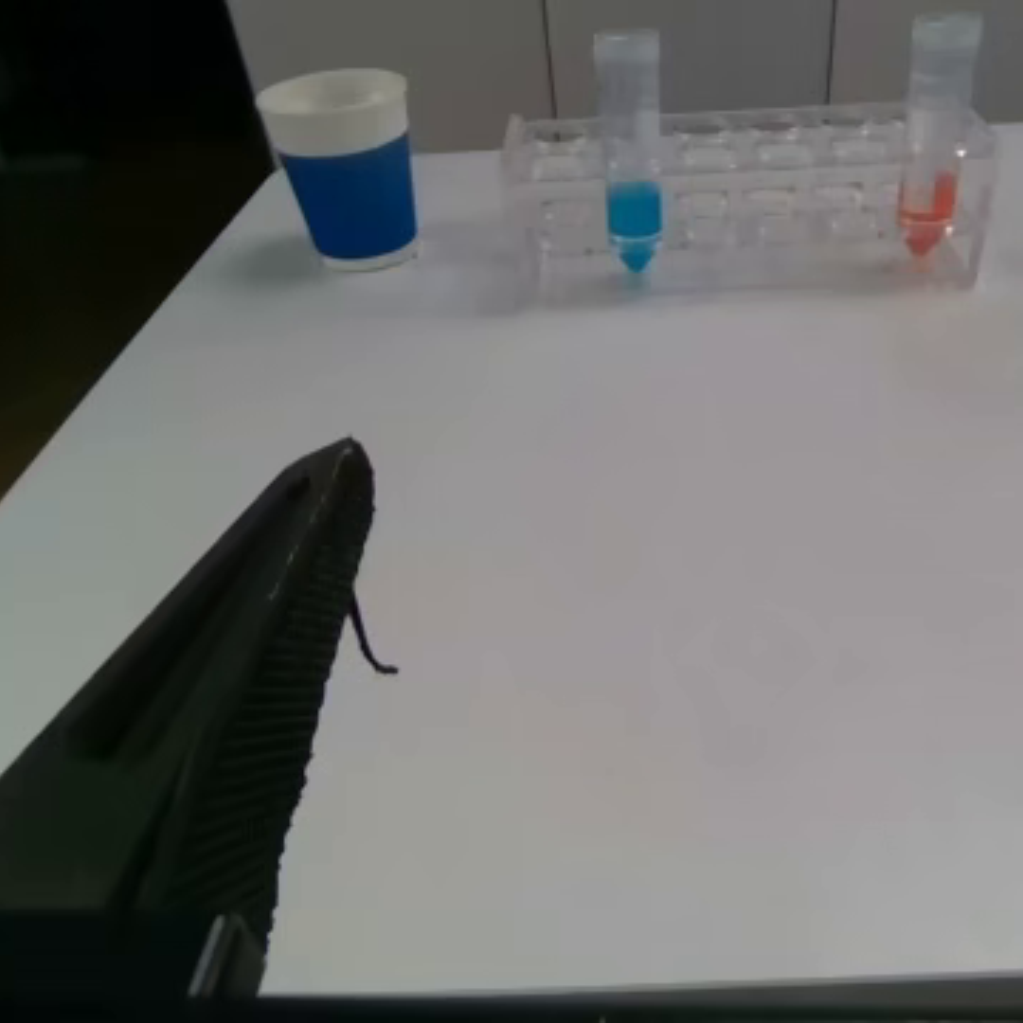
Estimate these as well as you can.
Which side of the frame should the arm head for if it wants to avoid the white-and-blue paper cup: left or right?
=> right
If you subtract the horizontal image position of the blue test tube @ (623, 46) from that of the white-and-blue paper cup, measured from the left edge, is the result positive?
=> no
